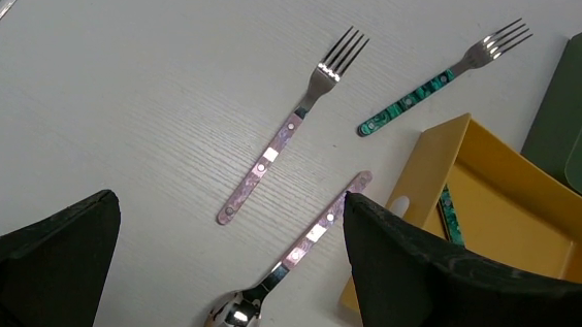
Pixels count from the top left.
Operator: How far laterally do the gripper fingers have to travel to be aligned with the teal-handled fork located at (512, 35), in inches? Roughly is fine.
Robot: 11 right
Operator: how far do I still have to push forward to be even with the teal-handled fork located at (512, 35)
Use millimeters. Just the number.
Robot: 293
